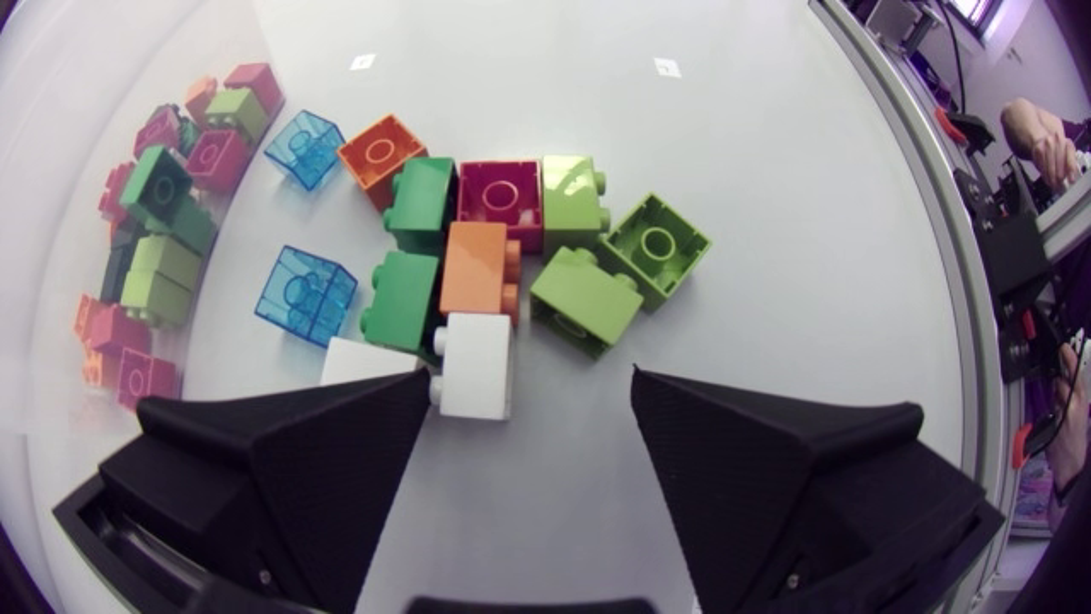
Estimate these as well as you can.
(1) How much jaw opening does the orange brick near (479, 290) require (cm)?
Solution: 2.5cm
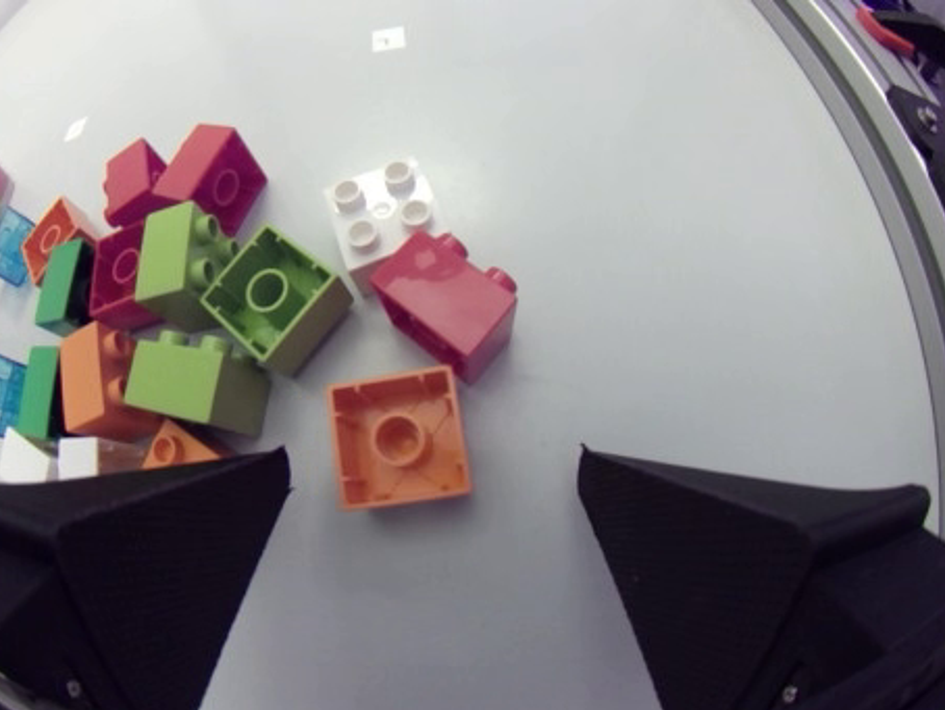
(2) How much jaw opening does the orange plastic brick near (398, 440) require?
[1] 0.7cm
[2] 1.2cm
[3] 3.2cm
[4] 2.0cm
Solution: 3
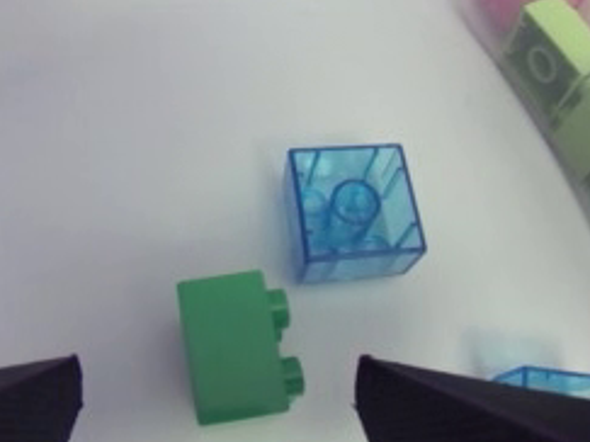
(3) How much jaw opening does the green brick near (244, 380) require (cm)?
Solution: 1.9cm
